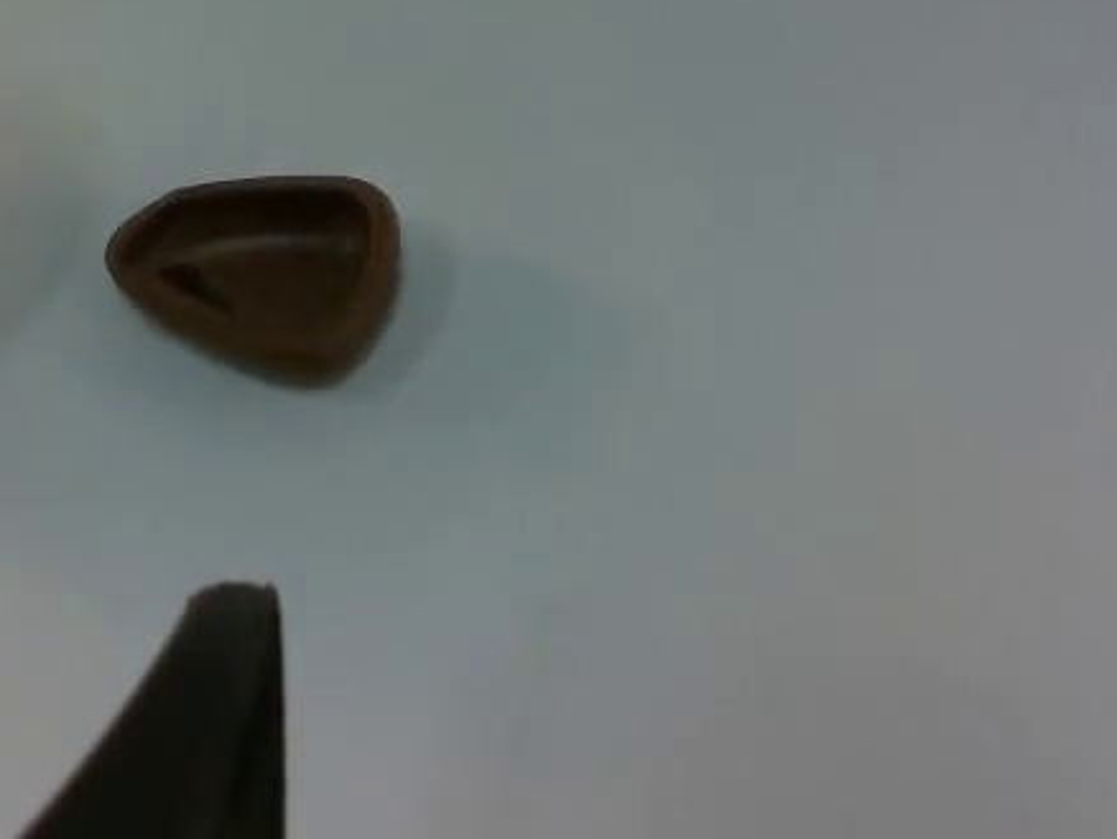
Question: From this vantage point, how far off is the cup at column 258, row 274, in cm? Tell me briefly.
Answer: The cup at column 258, row 274 lies at roughly 49.7 cm from the camera.

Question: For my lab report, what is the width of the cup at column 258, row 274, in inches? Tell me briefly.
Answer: The real width of the cup at column 258, row 274 is roughly 3.6 in.

